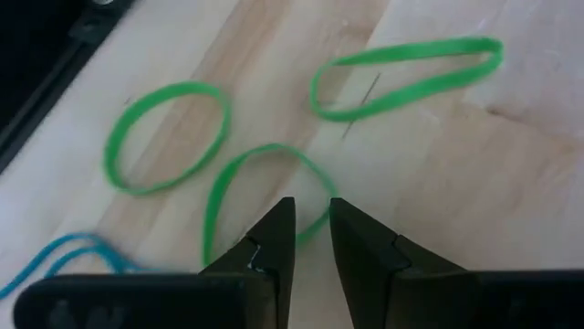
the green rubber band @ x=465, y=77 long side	3in.
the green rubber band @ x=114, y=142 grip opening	3in.
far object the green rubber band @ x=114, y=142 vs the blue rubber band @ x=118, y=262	The green rubber band.
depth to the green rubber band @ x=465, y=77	5in.
